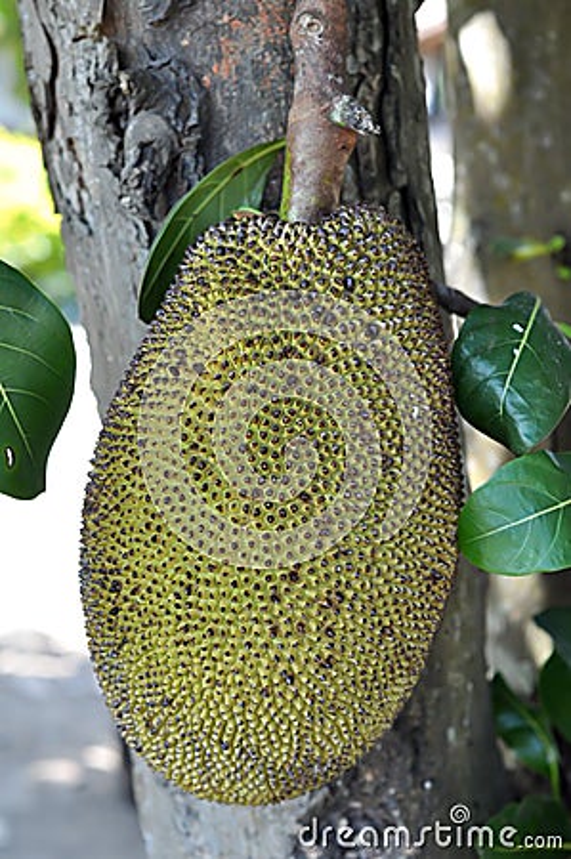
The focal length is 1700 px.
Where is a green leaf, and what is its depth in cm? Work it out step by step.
Location: (203, 216)
Edges: (140, 315), (277, 140)
Size in the image = √((277 − 140)² + (315 − 140)²) = 222 px
Real size ≈ 14.5 cm
Distance = focal length × real size / size in the image = 1700 × 14.5 / 222 = 111.0 cm
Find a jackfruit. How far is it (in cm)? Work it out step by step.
Location: (275, 504)
Edges: (224, 796), (327, 218)
Size in the image = √((327 − 224)² + (796 − 218)²) = 587 px
Real size ≈ 34.4 cm
Distance = focal length × real size / size in the image = 1700 × 34.4 / 587 = 99.6 cm
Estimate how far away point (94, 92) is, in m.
1.119
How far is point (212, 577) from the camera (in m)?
0.975
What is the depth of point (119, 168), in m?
1.132
